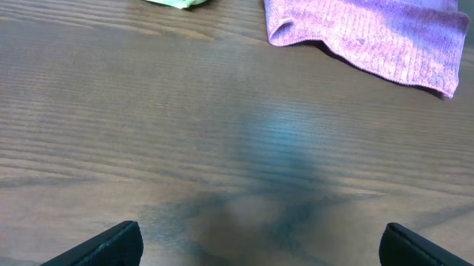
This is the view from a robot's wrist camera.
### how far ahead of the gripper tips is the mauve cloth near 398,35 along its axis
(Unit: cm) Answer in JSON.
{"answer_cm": 28.3}

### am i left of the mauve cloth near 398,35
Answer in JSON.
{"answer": true}

